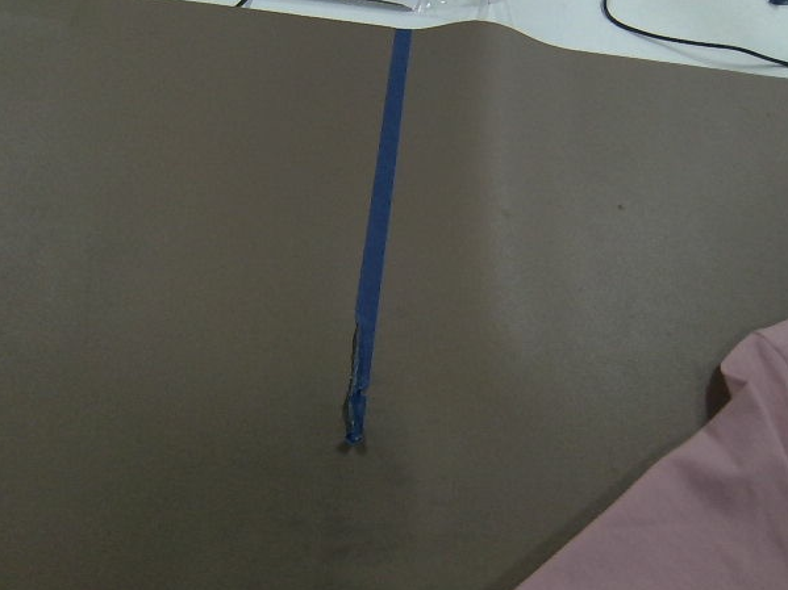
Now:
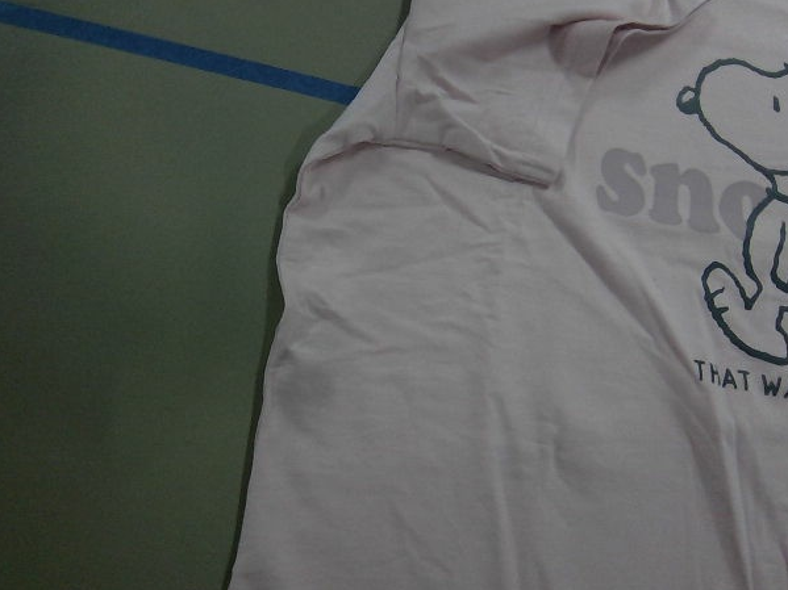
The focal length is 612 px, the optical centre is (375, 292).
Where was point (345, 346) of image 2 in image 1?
out of view
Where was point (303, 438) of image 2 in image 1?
out of view
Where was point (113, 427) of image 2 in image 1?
out of view
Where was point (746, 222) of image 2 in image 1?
out of view
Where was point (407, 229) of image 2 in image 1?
out of view
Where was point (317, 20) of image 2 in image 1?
out of view
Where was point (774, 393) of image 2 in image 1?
out of view
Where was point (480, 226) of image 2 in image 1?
out of view
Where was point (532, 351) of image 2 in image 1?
out of view
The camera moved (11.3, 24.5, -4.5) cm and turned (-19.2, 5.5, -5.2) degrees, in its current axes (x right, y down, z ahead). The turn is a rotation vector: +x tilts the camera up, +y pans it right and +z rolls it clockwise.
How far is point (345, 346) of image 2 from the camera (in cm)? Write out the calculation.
Same point in image 1: out of view, so can't triangulate
Depth ≈ 26.4 cm
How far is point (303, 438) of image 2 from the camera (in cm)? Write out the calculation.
Same point in image 1: out of view, so can't triangulate
Depth ≈ 25.5 cm
